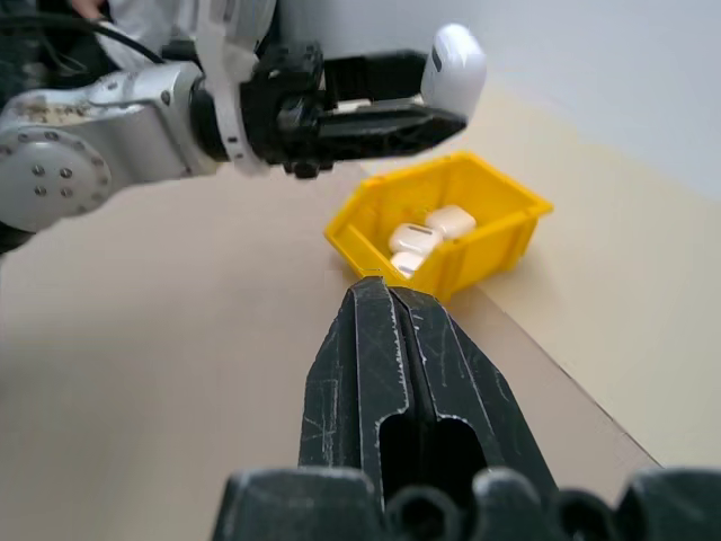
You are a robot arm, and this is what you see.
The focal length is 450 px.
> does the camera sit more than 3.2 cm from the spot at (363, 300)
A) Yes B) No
A
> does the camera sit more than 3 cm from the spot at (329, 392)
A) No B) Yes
B
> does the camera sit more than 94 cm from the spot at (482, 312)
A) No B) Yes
A
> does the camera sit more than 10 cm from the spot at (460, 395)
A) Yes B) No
B
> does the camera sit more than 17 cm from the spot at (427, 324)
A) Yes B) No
B
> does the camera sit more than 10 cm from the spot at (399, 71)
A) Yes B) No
A
